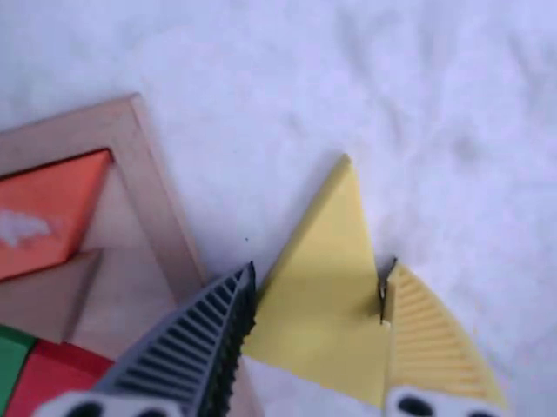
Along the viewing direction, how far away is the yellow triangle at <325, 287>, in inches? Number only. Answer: 4.8
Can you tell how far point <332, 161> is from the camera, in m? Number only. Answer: 0.113
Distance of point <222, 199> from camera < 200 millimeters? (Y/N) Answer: Y.
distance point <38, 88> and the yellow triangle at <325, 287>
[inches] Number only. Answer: 3.8
